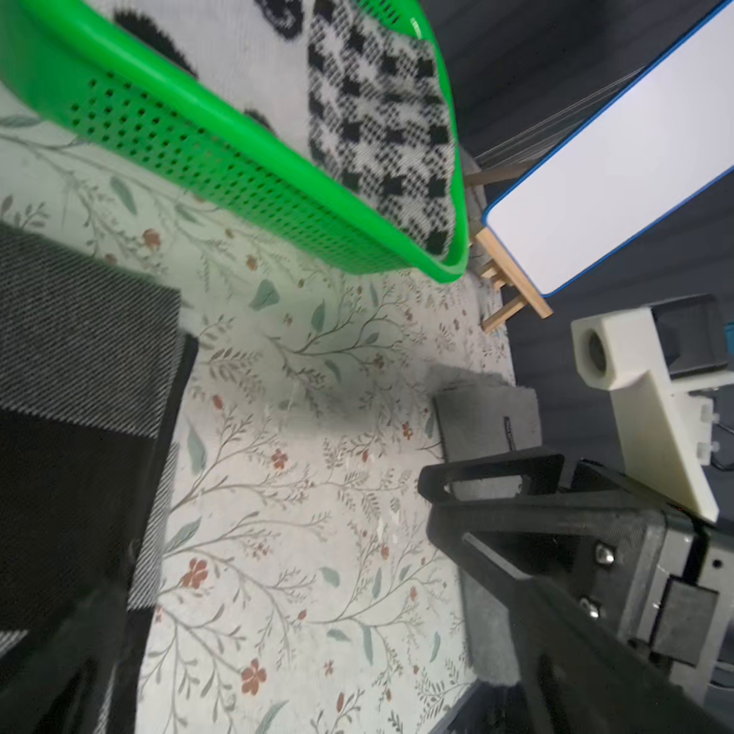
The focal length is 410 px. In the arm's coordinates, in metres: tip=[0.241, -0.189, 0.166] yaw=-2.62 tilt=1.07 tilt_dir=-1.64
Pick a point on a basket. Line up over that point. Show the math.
Basket: at (93, 80)
Spot straight below the gripper: (96, 563)
Gap right in the picture ≈ -0.051 m
Gap up in the picture ≈ 0.186 m
Picture right, in the arm's axes = (cos(yaw), sin(yaw)) = (cos(-2.62), sin(-2.62)) = (-0.867, -0.498)
Picture up, in the arm's axes = (-sin(yaw), cos(yaw)) = (0.498, -0.867)
Move = gap right × picture right + gap up × picture up = -0.051 × (-0.867, -0.498) + 0.186 × (0.498, -0.867) = (0.137, -0.136) m
Target = tip + move = (0.241, -0.189) + (0.137, -0.136) = (0.378, -0.325) m
Distance to move = √(0.137² + (-0.136)²) = 0.193 m
Lined up before the move (within 0.02 m)? 0.193 ≥ 0.02, so no
